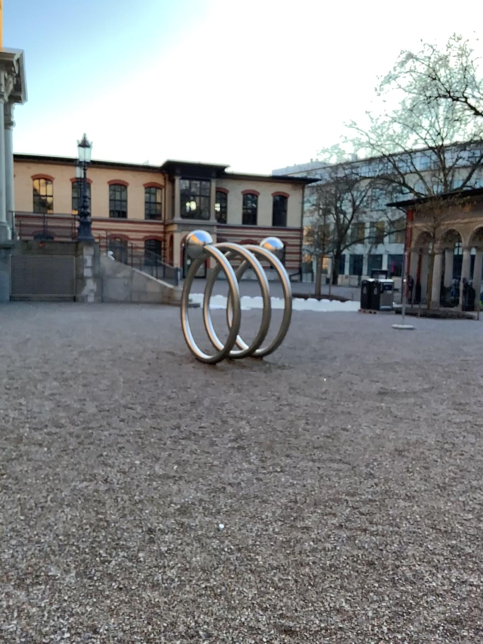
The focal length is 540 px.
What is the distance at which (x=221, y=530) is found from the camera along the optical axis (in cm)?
323

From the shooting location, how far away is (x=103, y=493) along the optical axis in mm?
3684

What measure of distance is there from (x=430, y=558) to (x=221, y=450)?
2.03m

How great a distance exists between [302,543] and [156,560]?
33.3 inches

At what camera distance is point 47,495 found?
11.9 ft

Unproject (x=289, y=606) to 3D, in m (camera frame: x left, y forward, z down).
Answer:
(-0.23, 2.56, 1.39)

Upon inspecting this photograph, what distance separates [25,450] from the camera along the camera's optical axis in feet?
14.6

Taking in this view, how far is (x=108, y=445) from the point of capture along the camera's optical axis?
15.1 feet

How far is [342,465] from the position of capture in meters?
4.41

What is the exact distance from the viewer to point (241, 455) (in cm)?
454

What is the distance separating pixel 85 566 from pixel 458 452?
3354 millimetres

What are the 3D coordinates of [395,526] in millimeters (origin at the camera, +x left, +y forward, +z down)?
(-973, 3389, 1328)

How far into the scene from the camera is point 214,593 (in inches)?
103

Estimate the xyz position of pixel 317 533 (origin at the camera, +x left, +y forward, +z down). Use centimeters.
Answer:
(-46, 325, 132)

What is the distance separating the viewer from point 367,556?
3.02 meters
